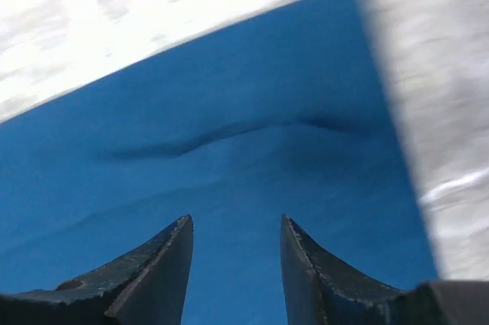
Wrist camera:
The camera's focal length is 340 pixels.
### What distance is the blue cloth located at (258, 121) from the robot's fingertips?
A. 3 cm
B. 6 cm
B

